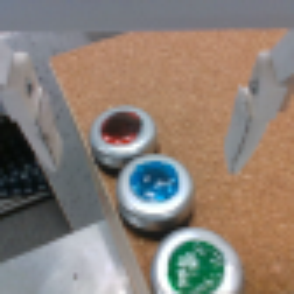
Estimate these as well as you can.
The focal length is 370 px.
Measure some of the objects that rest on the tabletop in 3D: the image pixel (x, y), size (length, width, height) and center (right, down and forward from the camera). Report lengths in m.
silver tin with blue top: [155, 194]; [0.065, 0.064, 0.044]; [0.007, 0.044, 0.327] m
silver tin with red top: [120, 134]; [0.065, 0.059, 0.042]; [-0.023, -0.004, 0.374] m

